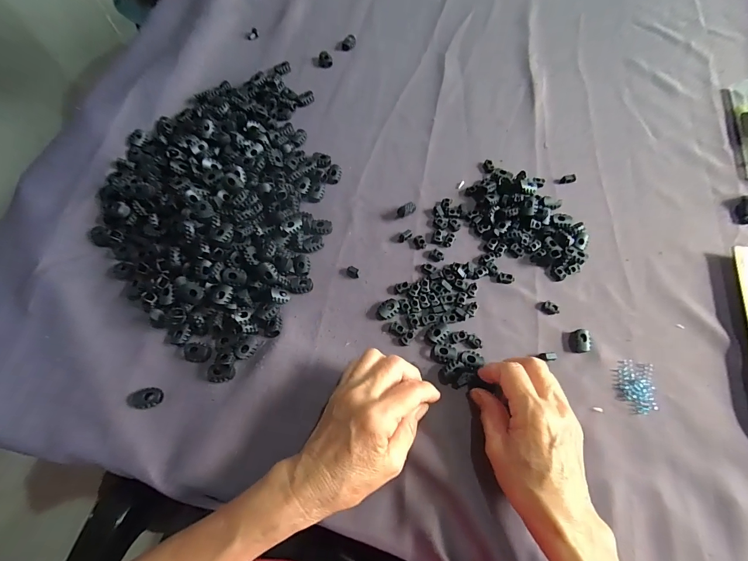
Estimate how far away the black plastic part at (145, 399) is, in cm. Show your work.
Opposite edges: (126, 402), (164, 395)
Physical size ≈ 3.5 cm
Size in the image = sqrt((164 - 126)^2 + (402 - 395)^2) = 39 px
Focal length ≈ 350 px
Depth = focal length * physical size / size in the image = 350 * 3.5 / 39 = 31.4 cm
